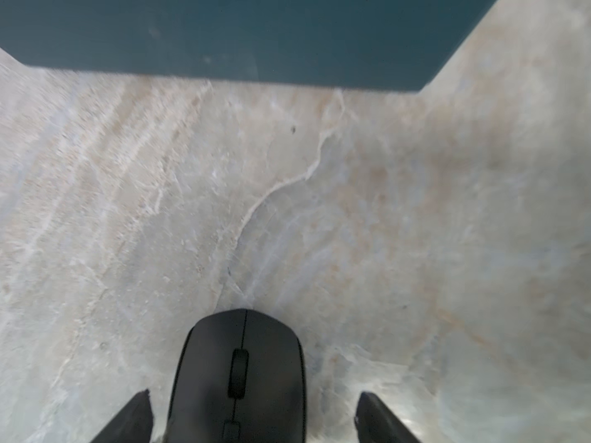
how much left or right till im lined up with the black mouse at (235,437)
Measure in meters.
0.011 meters left, roughly.
